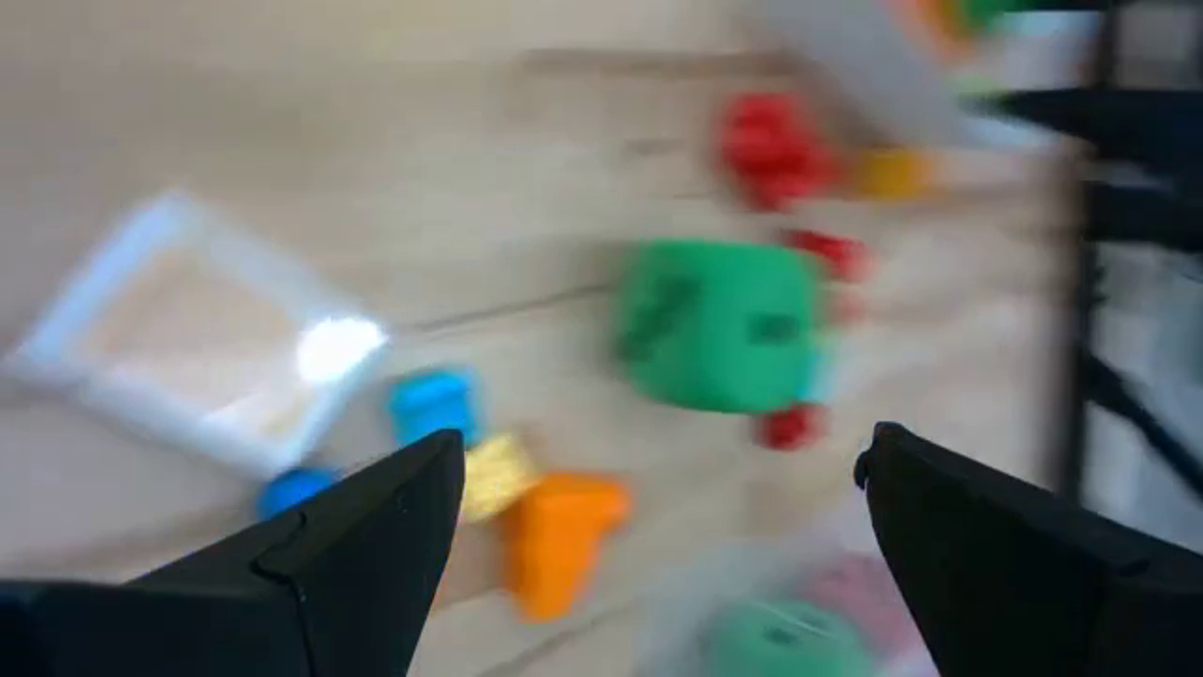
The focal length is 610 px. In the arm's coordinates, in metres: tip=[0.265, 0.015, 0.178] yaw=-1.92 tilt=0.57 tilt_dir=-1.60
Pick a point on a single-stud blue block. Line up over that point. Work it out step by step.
Single-stud blue block: pixel (433, 393)
Going straight down, the gripper lands at: (405, 323)
Offset right in the image: about 0.005 m
Offset up in the image: about -0.029 m
Image right, in the arm's axes = (cos(yaw), sin(yaw)) = (cos(-1.92), sin(-1.92)) = (-0.342, -0.940)
Image up, in the arm's axes = (-sin(yaw), cos(yaw)) = (0.940, -0.342)
Move = offset right * image right + offset up * image up = 0.005 * (-0.342, -0.940) + (-0.029) * (0.940, -0.342) = (-0.029, 0.005) m
Goal = tip + move = (0.265, 0.015) + (-0.029, 0.005) = (0.236, 0.020) m
Length of the move = sqrt((-0.029)^2 + 0.005^2) = 0.029 m
Lined up before the move (within 0.02 m)? 0.029 >= 0.02, so no
